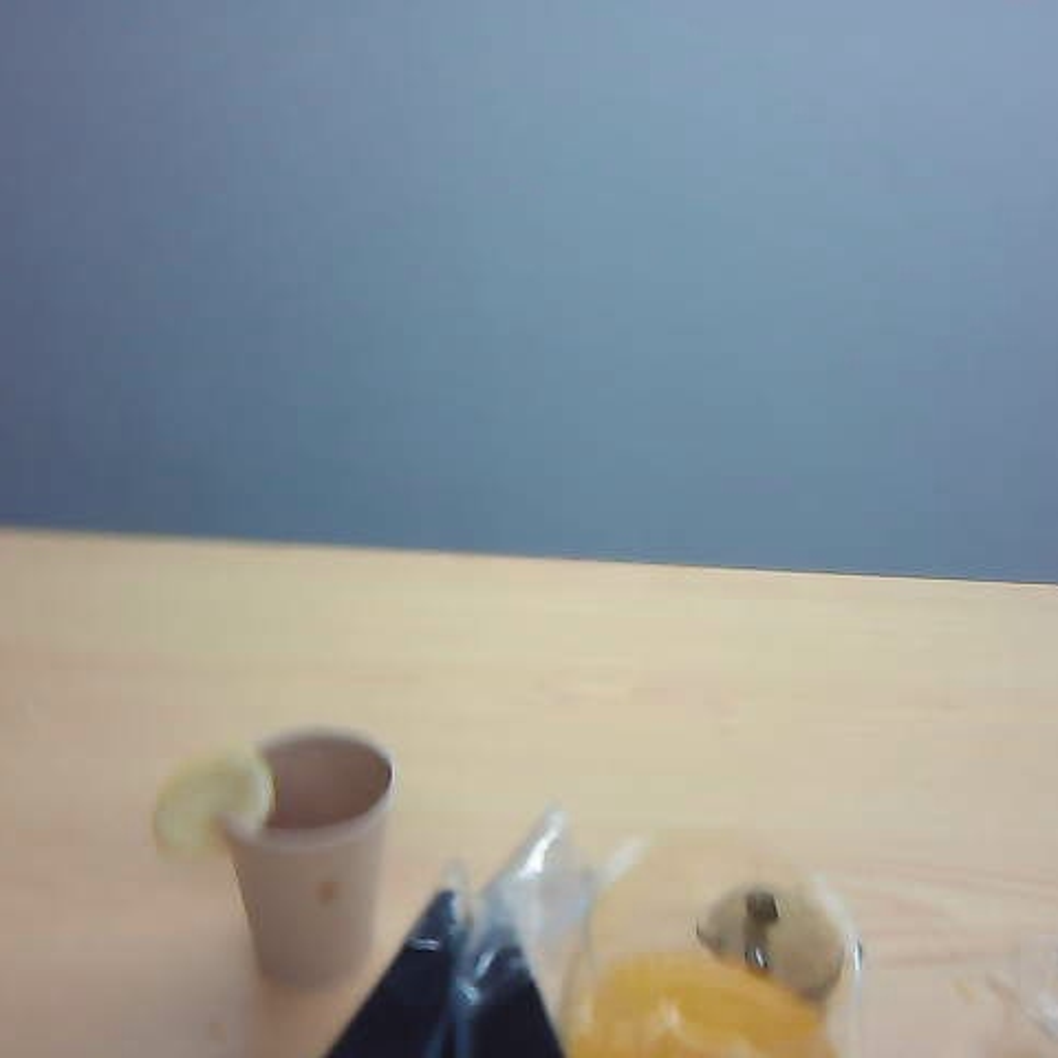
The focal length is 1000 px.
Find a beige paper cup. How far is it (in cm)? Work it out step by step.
Location: (314, 849)
Edges: (285, 982), (319, 731)
Size in pixels = √((319 - 285)² + (982 - 731)²) = 253 px
True size ≈ 10.9 cm
Depth = focal length × true size / size in pixels = 1000 × 10.9 / 253 = 43.1 cm
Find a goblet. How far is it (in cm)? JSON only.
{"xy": [710, 979], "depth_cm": 27.9}
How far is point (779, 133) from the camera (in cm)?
135.2
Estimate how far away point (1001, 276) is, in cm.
146.3
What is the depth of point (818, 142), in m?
1.358
